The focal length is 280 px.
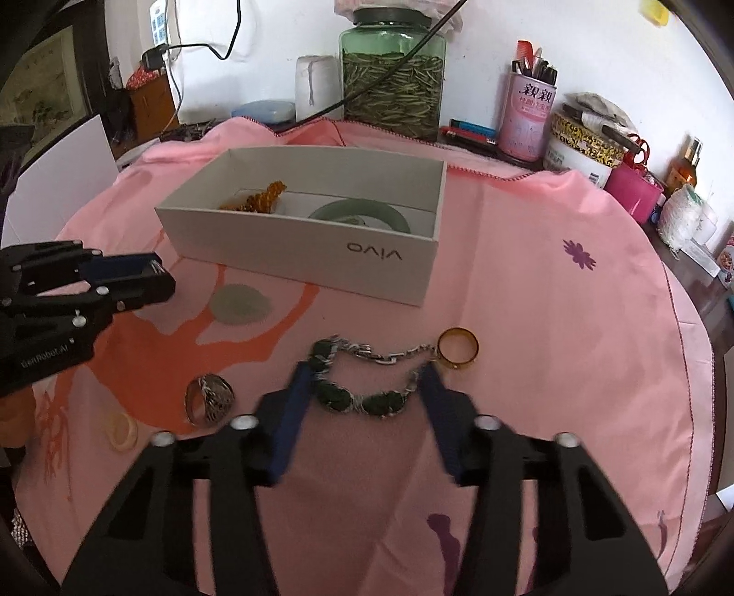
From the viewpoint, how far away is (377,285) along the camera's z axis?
5.80 inches

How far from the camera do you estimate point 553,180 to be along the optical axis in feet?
0.720

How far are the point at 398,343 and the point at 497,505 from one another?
0.099 metres

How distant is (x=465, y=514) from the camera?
85 mm

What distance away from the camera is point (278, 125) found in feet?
1.253

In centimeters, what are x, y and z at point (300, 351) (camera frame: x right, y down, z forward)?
(-3.2, 2.5, 13.6)

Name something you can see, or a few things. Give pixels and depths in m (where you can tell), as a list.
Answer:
- gold ring (458, 351)
- ornate silver ring (209, 397)
- green-stone chain bracelet (363, 399)
- box (298, 257): 0.148 m
- small cream ring (122, 431)

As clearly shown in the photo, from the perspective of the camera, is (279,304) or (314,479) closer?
(314,479)

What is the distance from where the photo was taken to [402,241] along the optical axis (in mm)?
121

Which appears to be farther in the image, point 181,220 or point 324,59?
point 324,59

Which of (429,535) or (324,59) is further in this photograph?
(324,59)

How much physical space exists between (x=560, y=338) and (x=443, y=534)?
0.123 metres

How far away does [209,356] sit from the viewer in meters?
0.132

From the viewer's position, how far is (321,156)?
0.633 ft

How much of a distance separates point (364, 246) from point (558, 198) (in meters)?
0.237

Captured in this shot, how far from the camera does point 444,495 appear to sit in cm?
9.2

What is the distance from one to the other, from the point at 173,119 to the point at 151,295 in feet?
2.291

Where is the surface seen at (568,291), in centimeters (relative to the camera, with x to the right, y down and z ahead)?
(14.0, -0.6, 15.7)
